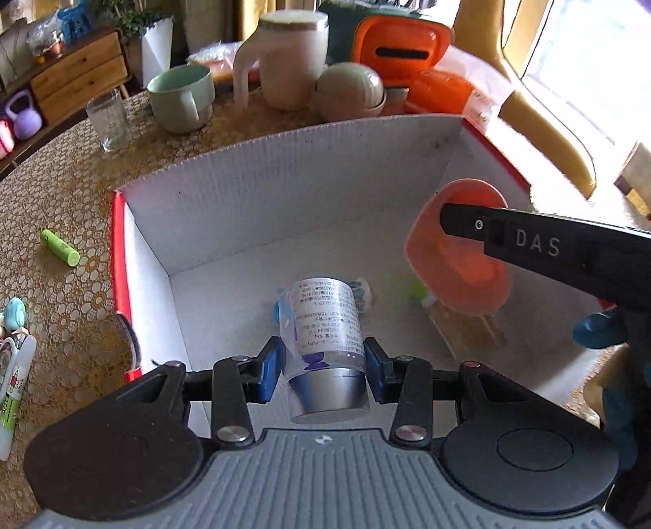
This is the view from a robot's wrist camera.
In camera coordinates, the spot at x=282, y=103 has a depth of 365 millimeters.
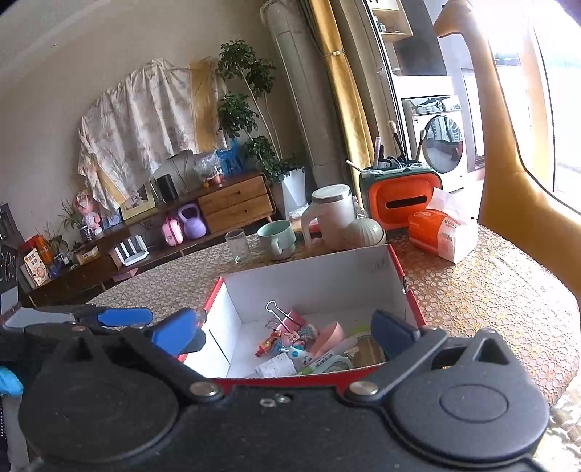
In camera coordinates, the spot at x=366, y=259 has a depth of 392 millimeters.
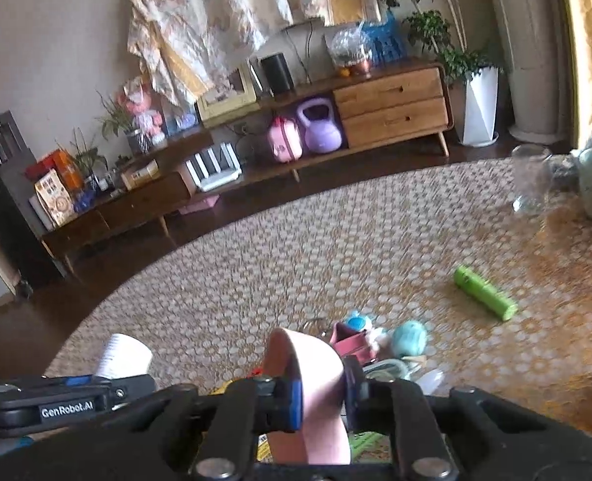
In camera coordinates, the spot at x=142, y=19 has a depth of 1515 millimeters.
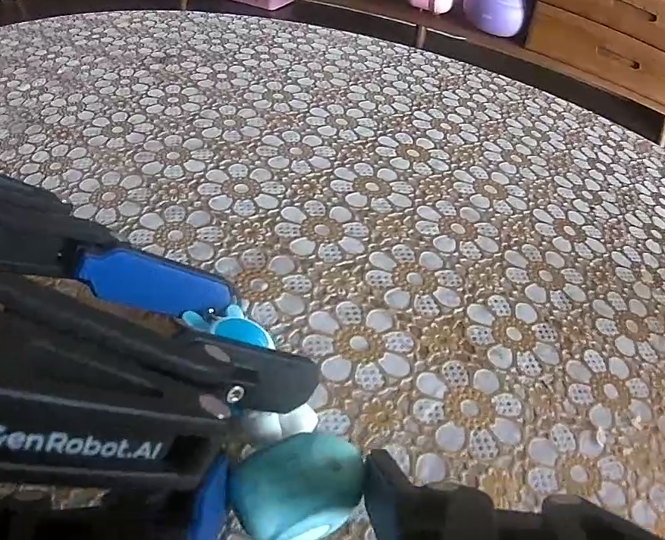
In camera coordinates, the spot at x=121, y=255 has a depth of 166 millimeters.
